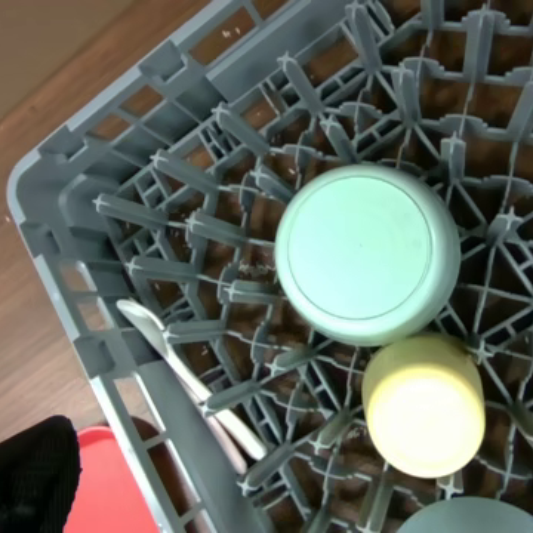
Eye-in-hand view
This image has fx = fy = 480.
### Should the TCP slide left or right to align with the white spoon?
Left

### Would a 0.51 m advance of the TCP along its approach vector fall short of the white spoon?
No

